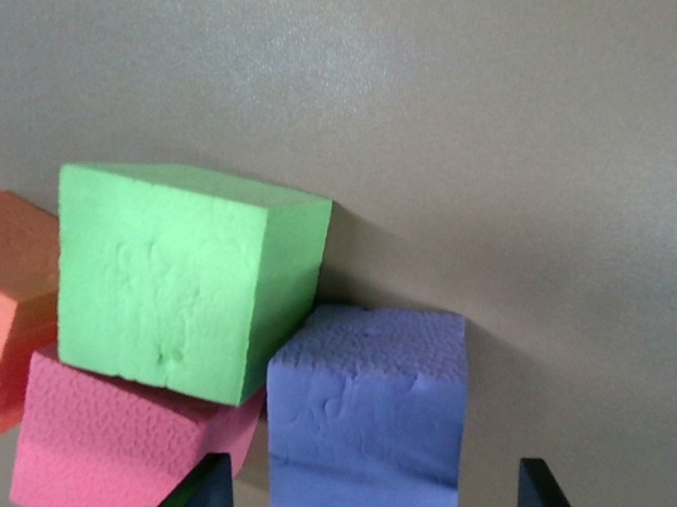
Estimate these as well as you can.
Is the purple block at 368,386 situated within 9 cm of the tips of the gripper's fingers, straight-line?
yes

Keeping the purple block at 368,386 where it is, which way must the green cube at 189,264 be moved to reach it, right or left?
right

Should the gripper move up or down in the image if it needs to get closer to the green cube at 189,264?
up

